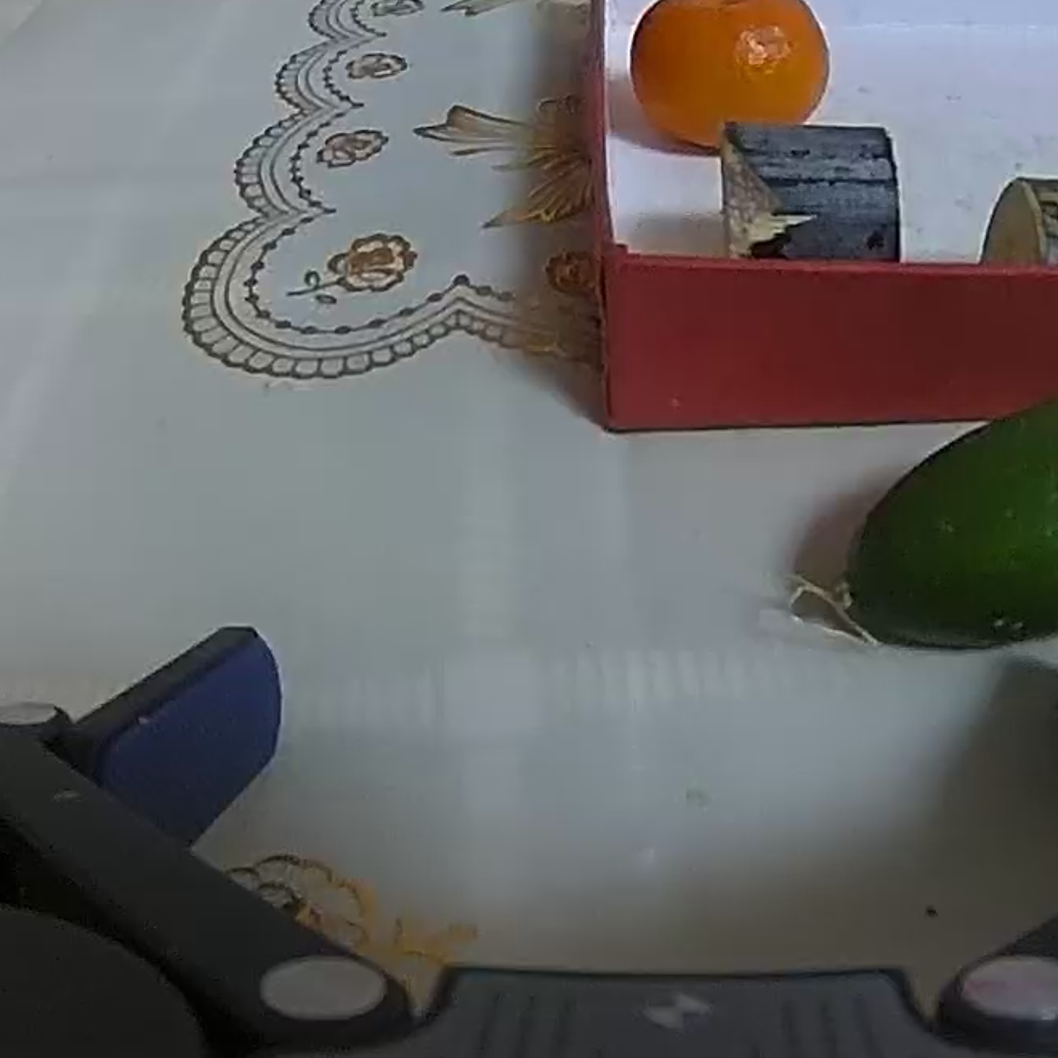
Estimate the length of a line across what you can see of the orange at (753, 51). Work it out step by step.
True span ≈ 4.4 cm
Edges: (634, 87), (822, 31)
Apparent span = √((822 − 634)² + (87 − 31)²) = 196 px
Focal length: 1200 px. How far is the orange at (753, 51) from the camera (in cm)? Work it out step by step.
Distance from the camera = focal length × true span ÷ apparent span = 1200 × 4.4 ÷ 196 = 26.9 cm
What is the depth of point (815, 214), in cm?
19.8
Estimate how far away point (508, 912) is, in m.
0.125
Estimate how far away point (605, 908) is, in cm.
12.6
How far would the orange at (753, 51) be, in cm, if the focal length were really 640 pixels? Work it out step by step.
Distance from the camera = focal length × true span ÷ apparent span = 640 × 4.4 ÷ 196 = 14.4 cm
